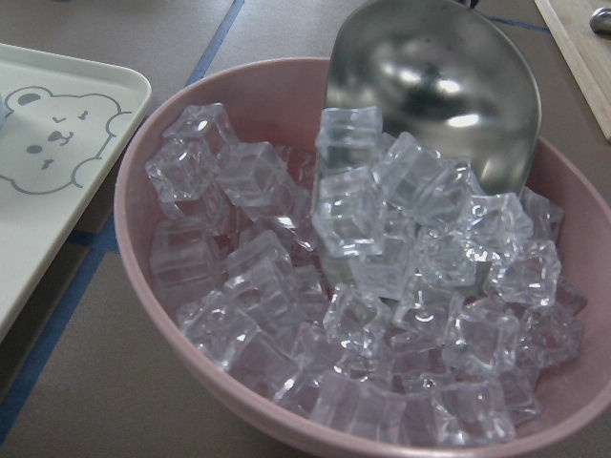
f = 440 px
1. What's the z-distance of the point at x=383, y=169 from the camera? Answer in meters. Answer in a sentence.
The camera is separated from the point at x=383, y=169 by 0.185 meters.
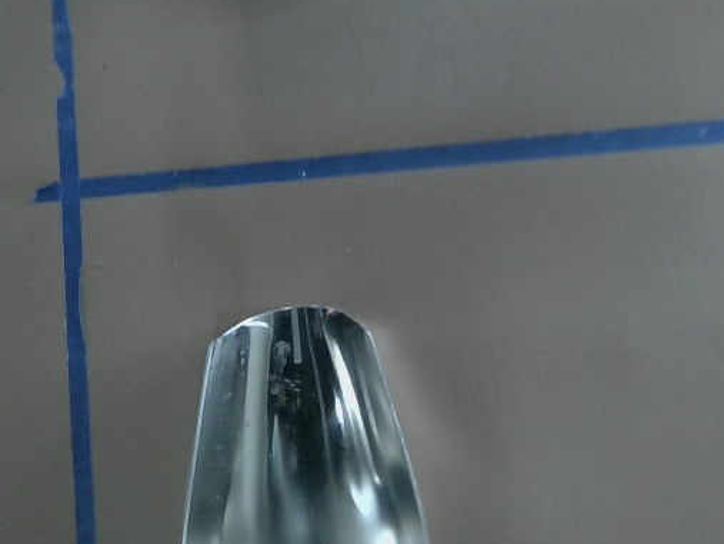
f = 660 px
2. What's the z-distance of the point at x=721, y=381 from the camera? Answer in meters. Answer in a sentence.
The camera is separated from the point at x=721, y=381 by 0.283 meters.
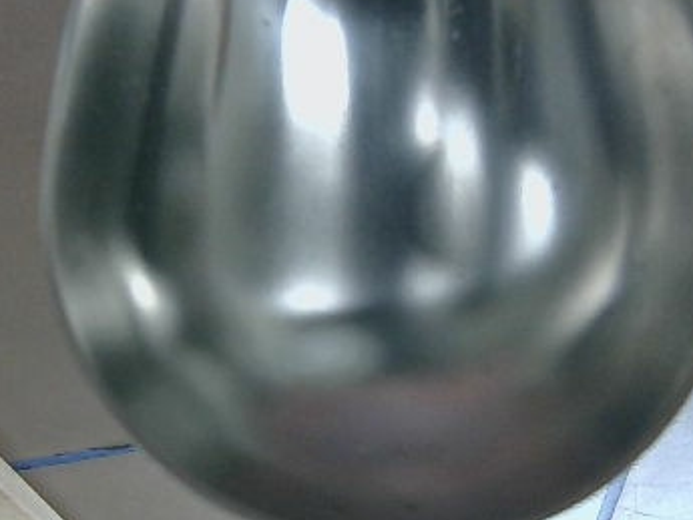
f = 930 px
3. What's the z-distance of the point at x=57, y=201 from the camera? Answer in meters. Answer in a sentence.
The camera is separated from the point at x=57, y=201 by 0.120 meters.
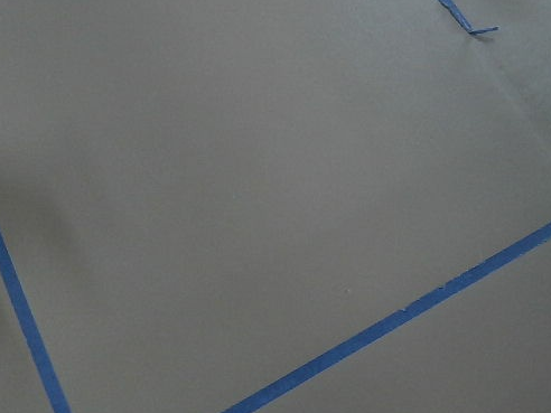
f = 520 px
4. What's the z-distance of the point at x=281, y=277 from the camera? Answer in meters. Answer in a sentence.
The camera is separated from the point at x=281, y=277 by 0.373 meters.
